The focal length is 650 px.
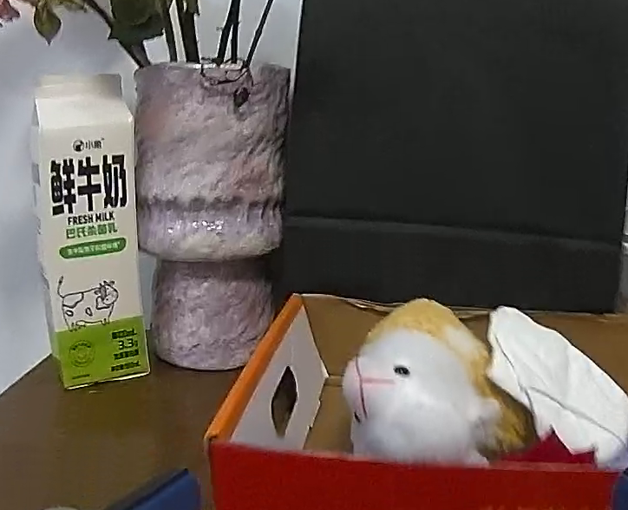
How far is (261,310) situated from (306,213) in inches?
3.72

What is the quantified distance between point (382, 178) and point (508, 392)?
21.2 cm

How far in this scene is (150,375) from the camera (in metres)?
0.503

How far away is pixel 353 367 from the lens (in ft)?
0.858

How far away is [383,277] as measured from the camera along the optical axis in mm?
478

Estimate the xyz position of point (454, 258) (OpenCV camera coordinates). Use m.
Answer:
(0.103, 0.002, 0.468)

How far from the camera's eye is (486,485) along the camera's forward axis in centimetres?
24.5

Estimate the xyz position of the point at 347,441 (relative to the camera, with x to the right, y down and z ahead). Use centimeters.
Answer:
(2.0, 11.8, 40.2)

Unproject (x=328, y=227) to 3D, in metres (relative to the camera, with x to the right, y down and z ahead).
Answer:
(0.010, -0.020, 0.477)

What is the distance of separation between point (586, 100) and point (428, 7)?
0.133 m

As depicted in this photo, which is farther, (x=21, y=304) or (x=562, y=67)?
(x=21, y=304)

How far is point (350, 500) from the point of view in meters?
0.256

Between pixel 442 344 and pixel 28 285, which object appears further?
pixel 28 285

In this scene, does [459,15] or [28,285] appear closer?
[459,15]

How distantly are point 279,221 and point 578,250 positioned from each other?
0.228m

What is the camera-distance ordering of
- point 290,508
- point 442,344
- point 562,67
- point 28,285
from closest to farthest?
point 290,508 → point 442,344 → point 562,67 → point 28,285

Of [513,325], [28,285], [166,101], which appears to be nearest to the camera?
[513,325]

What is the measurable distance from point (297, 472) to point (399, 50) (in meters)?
0.313

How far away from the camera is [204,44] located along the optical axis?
0.578m

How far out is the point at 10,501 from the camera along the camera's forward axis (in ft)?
1.063

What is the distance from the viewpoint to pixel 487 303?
1.540ft

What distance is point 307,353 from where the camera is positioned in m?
0.457

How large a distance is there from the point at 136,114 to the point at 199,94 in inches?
2.47
